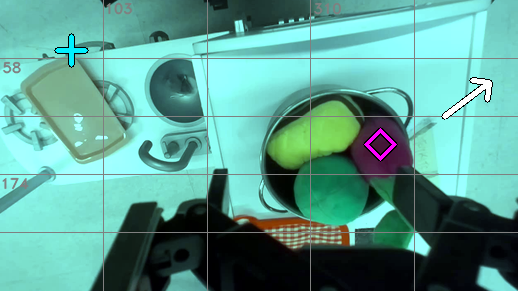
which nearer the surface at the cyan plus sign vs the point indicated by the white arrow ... The surface at the cyan plus sign.
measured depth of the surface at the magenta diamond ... 23 cm.
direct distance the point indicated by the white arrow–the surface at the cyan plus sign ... 127 cm.
